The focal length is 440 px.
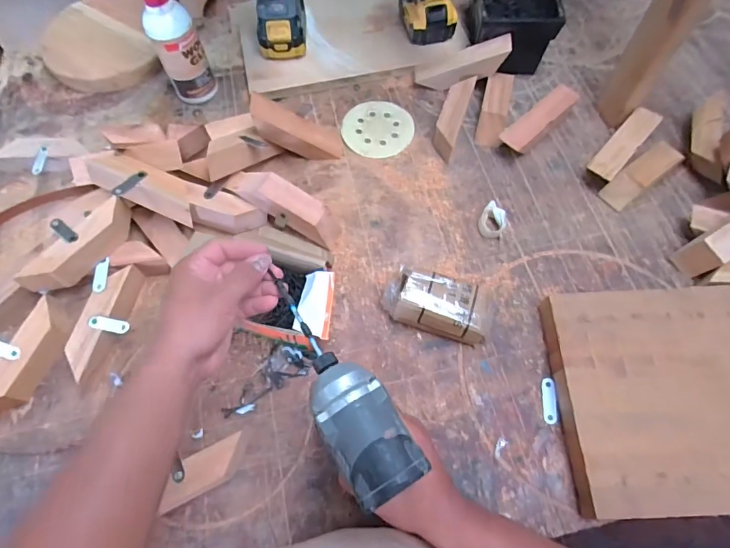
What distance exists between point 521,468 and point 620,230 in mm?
382

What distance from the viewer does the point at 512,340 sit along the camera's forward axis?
58.5cm

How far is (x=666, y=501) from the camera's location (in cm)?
46.3

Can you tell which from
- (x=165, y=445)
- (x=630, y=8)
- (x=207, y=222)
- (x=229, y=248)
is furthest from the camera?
(x=630, y=8)

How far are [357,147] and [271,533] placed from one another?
558 millimetres

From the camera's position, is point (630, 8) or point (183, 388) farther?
point (630, 8)

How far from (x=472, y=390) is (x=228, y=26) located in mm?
801

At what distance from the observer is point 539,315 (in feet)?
1.97

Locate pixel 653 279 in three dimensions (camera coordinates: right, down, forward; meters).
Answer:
(0.409, 0.008, 0.621)

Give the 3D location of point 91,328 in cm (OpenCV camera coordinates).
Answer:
(-34.8, 7.0, 55.9)

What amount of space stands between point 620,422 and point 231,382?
47.1cm

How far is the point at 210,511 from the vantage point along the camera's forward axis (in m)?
0.51

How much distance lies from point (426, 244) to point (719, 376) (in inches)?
15.42

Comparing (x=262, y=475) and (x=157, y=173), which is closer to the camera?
(x=262, y=475)

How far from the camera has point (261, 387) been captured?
22.21 inches

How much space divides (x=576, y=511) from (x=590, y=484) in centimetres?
4.8

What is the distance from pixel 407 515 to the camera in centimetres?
35.7

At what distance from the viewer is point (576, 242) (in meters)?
0.65

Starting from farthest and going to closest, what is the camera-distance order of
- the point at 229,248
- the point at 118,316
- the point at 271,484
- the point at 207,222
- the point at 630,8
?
1. the point at 630,8
2. the point at 207,222
3. the point at 118,316
4. the point at 271,484
5. the point at 229,248

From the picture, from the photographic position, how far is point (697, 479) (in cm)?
47.3

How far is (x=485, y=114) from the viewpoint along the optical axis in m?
0.71

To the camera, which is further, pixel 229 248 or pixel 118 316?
pixel 118 316

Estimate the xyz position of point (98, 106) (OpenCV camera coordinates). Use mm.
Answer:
(-473, -296, 778)
